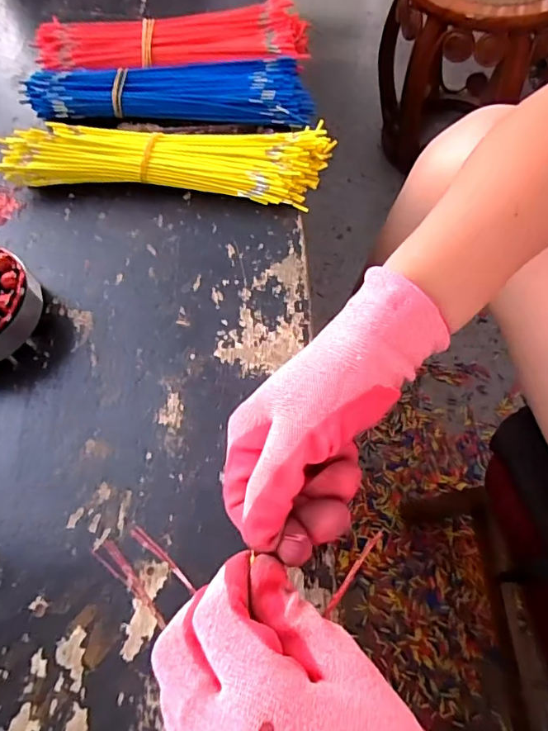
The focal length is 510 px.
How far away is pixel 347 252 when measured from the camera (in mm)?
1056

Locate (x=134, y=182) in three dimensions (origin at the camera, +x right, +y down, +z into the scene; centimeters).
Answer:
(-11.3, -15.4, 41.7)

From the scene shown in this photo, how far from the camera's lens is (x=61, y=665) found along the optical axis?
0.28m

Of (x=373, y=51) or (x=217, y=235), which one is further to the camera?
(x=373, y=51)

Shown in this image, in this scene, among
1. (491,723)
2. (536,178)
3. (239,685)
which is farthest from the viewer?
(491,723)

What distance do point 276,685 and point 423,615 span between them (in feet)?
2.22

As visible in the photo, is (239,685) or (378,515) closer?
(239,685)

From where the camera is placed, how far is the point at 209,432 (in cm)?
32.2

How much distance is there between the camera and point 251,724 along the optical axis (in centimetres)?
17.4

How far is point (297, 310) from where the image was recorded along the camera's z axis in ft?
1.16

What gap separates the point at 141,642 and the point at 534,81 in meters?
1.23

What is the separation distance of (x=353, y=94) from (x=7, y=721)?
4.479ft

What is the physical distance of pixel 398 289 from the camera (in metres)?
0.24

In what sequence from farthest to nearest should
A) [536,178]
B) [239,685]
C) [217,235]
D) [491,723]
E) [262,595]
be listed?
[491,723] → [217,235] → [536,178] → [262,595] → [239,685]

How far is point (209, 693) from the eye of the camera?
18.9 cm

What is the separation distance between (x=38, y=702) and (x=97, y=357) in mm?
193

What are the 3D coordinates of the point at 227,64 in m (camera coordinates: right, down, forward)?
(-0.040, -0.279, 0.449)

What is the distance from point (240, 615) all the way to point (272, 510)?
0.04 metres

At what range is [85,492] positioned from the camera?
31.7cm

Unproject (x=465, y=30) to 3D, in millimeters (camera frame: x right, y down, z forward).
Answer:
(332, -578, 813)

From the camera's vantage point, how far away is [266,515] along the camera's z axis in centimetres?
22.9

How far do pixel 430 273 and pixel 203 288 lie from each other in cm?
17.7

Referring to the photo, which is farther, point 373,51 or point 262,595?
point 373,51
